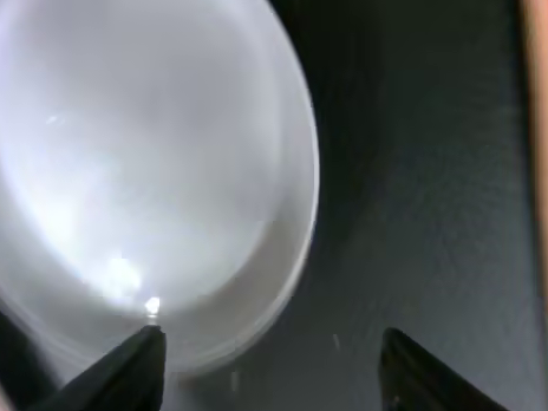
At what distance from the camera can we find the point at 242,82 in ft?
0.478

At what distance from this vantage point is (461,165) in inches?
5.22

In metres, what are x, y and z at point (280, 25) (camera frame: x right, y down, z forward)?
(0.002, -0.065, 0.138)

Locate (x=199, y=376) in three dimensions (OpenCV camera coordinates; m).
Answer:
(-0.038, 0.085, 0.191)

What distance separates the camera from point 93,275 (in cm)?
19.3

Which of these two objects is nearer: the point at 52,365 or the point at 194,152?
the point at 194,152

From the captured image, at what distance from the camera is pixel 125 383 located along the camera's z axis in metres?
0.071

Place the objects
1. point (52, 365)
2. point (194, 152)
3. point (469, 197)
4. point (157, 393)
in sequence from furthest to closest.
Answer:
point (52, 365), point (194, 152), point (469, 197), point (157, 393)

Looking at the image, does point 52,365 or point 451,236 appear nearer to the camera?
point 451,236

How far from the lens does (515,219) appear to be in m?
0.131

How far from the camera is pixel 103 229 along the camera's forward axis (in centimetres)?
18.7

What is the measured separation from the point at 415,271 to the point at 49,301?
6.74 inches

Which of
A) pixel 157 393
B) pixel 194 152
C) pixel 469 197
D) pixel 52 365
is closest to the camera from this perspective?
pixel 157 393

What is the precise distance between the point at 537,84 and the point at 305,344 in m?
0.130

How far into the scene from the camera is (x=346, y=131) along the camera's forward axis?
0.465ft

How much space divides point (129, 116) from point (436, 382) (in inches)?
6.02

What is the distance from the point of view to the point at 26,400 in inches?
8.76

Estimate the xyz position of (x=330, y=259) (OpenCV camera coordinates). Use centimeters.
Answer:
(2.3, 2.2, 15.6)

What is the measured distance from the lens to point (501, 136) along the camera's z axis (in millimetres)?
127

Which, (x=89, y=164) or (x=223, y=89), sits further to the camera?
(x=89, y=164)

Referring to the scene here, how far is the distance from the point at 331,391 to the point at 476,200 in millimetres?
103

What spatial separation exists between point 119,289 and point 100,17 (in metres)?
0.125

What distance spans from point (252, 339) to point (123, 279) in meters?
0.071
